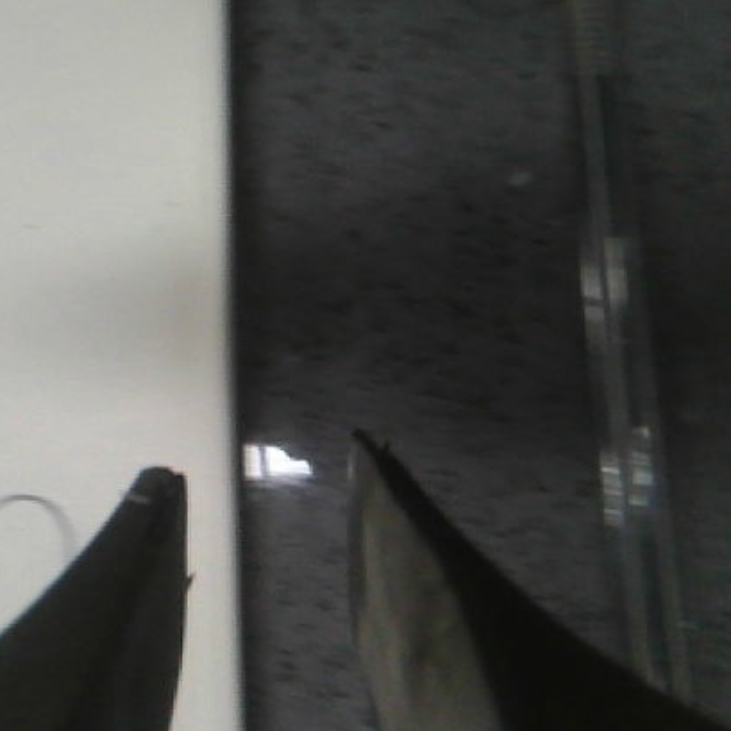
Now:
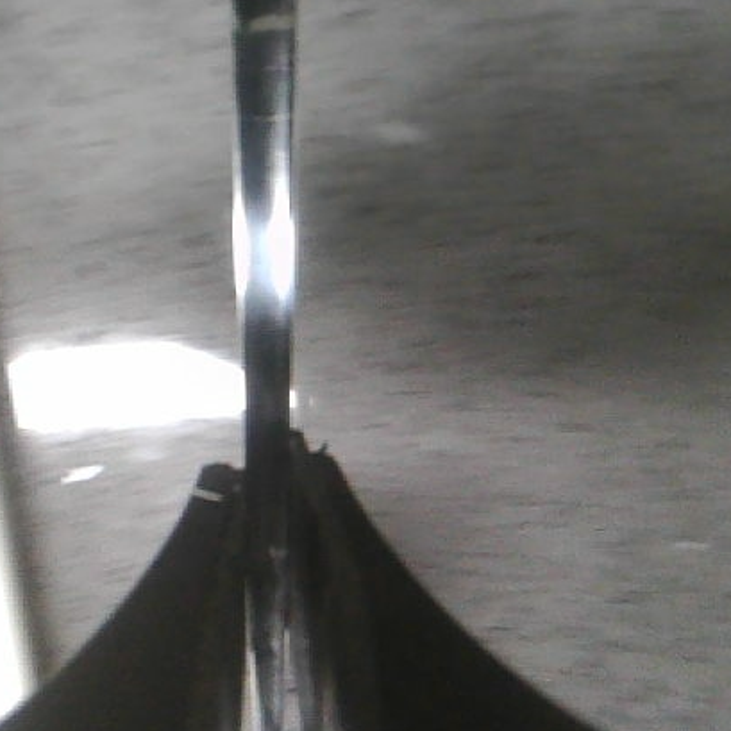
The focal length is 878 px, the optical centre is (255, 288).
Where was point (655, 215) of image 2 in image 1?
out of view
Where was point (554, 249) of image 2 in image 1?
out of view
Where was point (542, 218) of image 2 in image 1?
out of view
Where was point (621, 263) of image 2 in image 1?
out of view
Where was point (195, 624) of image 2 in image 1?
on the gripper
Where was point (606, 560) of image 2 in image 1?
out of view
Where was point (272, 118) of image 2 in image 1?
moved
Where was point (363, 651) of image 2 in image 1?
on the gripper
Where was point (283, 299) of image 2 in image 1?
moved
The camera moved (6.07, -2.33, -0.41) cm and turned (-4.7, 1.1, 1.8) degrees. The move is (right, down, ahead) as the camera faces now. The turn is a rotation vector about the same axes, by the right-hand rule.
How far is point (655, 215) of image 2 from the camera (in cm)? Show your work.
Match in image 1: out of view, so can't triangulate
Depth ≈ 18.6 cm
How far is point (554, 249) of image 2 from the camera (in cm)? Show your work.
Match in image 1: out of view, so can't triangulate
Depth ≈ 18.9 cm
